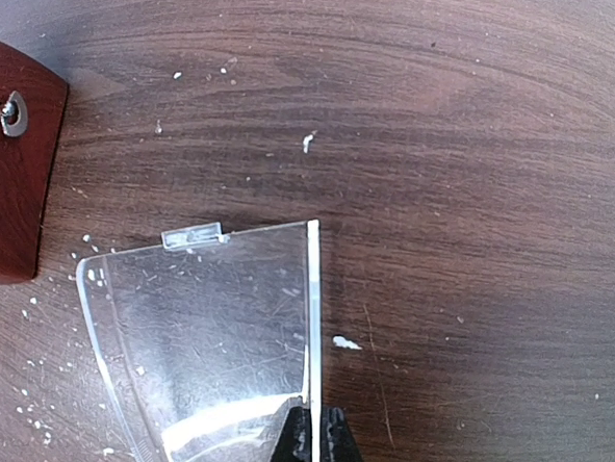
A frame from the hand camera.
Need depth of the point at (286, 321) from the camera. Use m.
~0.109 metres

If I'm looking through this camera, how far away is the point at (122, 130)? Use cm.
~13.3 centimetres

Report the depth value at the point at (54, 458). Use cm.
~11.5 centimetres

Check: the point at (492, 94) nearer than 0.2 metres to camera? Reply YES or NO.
YES

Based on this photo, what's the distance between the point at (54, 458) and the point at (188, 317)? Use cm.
~11.4 centimetres

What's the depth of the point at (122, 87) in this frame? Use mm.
~137 millimetres

